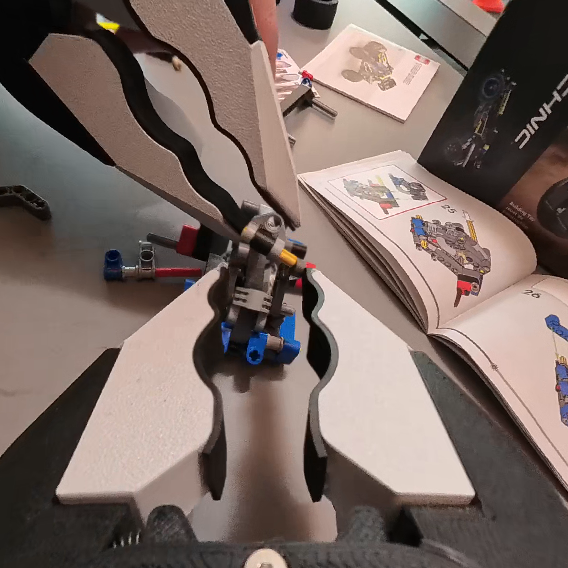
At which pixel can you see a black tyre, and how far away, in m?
(314,5), 0.405 m

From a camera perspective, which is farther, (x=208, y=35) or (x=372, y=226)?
(x=372, y=226)

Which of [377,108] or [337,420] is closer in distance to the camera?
[337,420]

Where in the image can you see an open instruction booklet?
(477, 295)

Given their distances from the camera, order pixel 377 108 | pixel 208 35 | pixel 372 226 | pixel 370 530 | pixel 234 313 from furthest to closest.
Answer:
pixel 377 108 > pixel 372 226 > pixel 234 313 > pixel 208 35 > pixel 370 530

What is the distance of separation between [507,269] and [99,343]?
0.771 ft

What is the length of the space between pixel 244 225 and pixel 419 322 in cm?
11.8

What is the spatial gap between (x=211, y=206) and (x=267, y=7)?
0.075 metres

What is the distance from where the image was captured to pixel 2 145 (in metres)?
0.228

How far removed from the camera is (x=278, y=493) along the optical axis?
0.495 ft

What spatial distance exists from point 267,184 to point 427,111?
0.289m

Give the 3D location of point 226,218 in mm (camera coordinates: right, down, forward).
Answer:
(-23, -25, 153)

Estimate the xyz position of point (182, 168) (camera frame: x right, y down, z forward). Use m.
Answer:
(-0.038, -0.042, 0.144)

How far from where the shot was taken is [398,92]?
37.2cm

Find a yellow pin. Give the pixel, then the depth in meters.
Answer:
[287, 256], 0.156 meters

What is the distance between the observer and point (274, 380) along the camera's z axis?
7.07 inches

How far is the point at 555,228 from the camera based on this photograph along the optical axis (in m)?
0.253

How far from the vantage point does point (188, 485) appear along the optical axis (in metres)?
0.067

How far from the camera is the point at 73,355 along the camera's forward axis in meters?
0.164

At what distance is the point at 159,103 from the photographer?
16.7 centimetres
